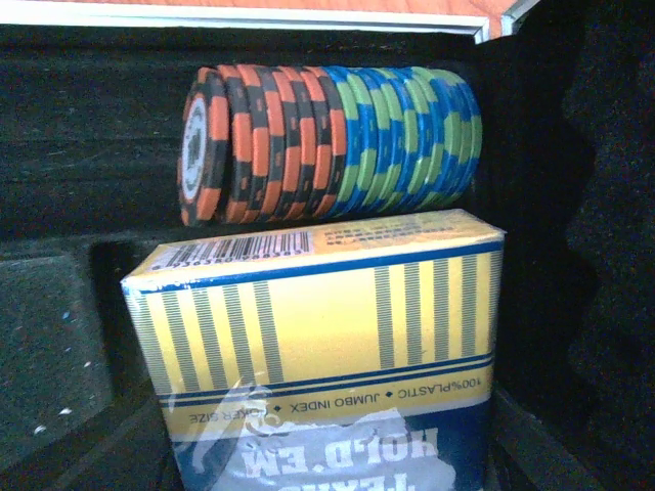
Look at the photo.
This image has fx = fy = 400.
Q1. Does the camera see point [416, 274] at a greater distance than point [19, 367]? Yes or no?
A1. no

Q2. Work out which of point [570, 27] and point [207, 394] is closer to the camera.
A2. point [207, 394]

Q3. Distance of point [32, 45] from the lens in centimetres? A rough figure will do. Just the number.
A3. 9

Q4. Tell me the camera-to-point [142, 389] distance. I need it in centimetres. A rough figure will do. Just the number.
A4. 8

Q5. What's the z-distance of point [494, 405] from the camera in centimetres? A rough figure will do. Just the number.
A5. 8

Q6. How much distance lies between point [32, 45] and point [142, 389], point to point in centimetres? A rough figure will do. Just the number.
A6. 8

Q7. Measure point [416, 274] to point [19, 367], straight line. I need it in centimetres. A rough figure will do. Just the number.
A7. 11

